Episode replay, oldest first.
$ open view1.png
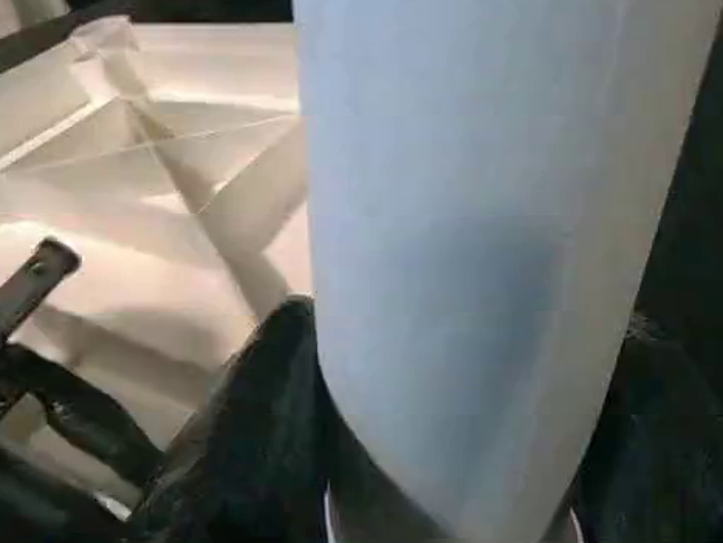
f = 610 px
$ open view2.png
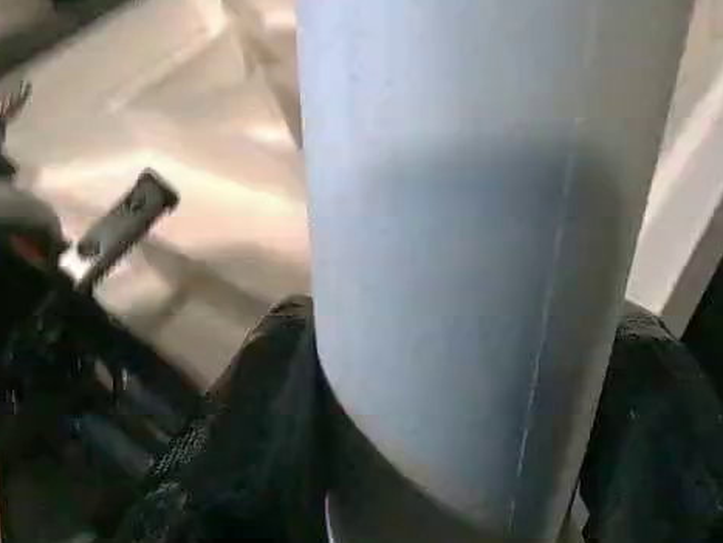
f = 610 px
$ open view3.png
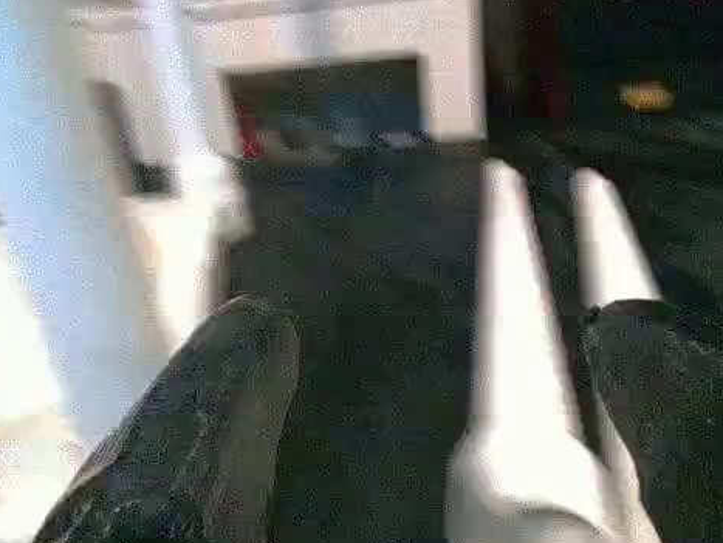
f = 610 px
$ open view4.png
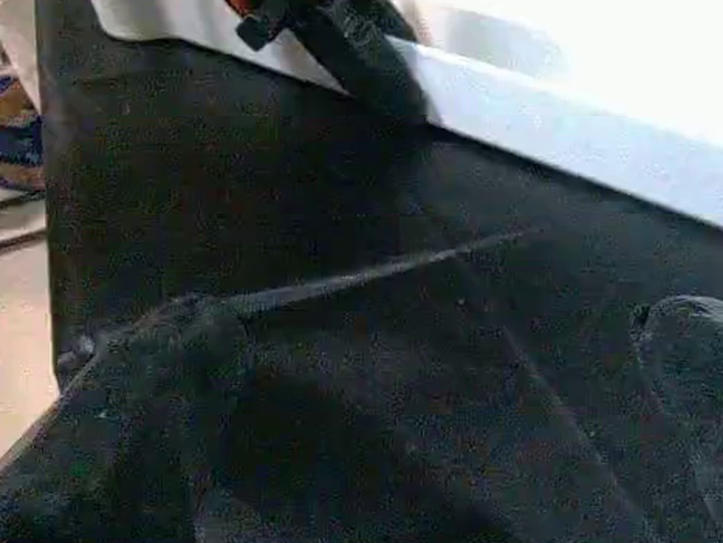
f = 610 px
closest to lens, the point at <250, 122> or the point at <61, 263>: The point at <61, 263>.
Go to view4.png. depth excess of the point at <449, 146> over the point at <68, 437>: 213 mm.
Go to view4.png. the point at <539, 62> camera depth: 307 mm.
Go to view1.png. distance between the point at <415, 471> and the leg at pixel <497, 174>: 37 mm.
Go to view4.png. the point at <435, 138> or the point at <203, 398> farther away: The point at <435, 138>.
